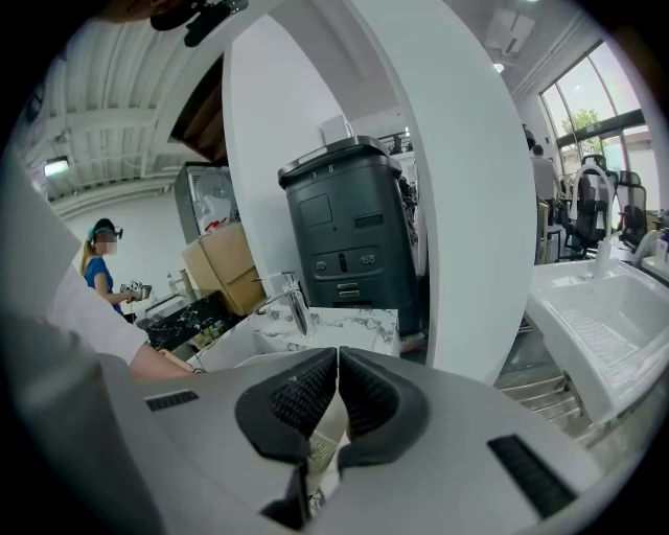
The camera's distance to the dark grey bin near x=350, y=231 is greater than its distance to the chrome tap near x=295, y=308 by 28.8 centimeters.
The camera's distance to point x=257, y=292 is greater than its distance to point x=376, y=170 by 33.0 centimeters.
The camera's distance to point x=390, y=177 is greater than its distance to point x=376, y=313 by 23.3 centimeters.
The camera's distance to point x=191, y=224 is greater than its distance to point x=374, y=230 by 57.7 centimeters.
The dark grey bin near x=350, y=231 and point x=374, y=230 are 10.1 centimeters apart.
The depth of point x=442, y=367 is 33.7 centimeters.
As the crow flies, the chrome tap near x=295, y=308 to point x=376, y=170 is 58.3 centimeters.
